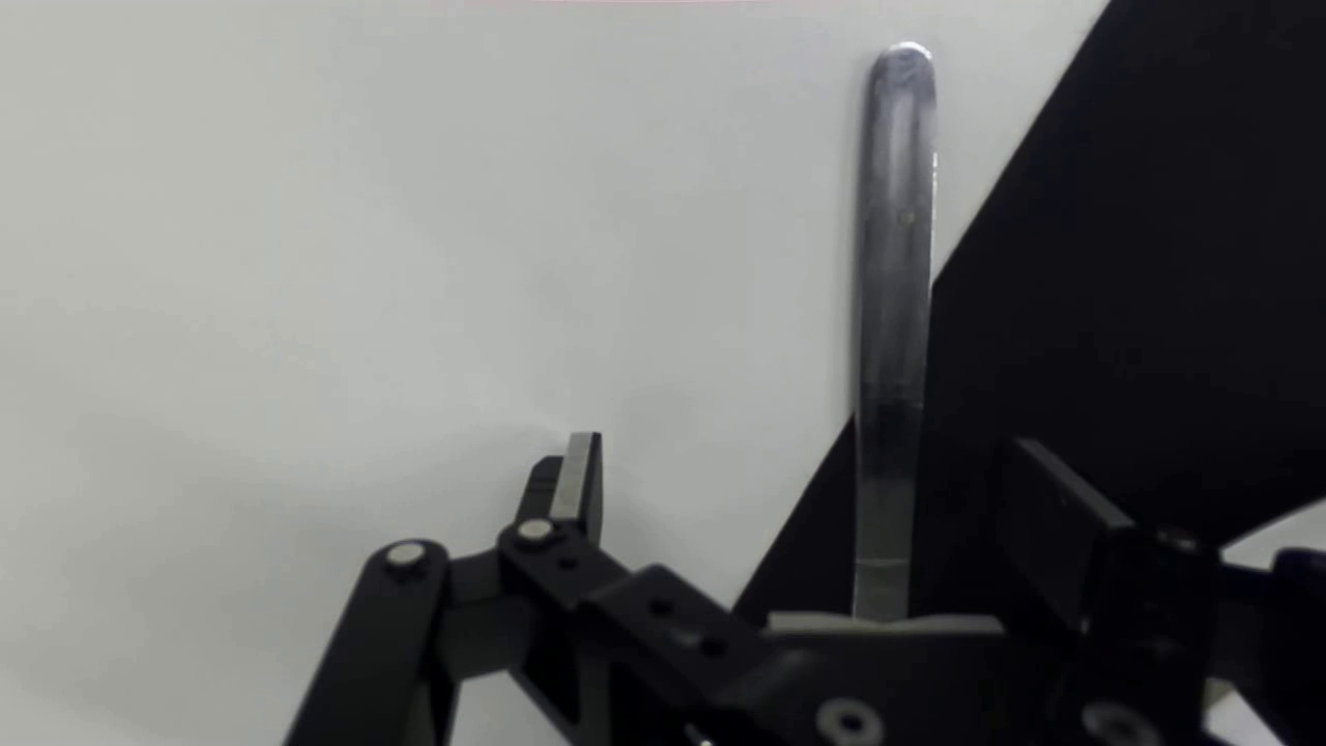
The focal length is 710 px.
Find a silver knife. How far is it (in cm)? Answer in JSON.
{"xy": [893, 310], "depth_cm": 15.6}
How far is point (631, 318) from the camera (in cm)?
15.8
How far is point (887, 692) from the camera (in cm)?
8.0
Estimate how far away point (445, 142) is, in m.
0.15
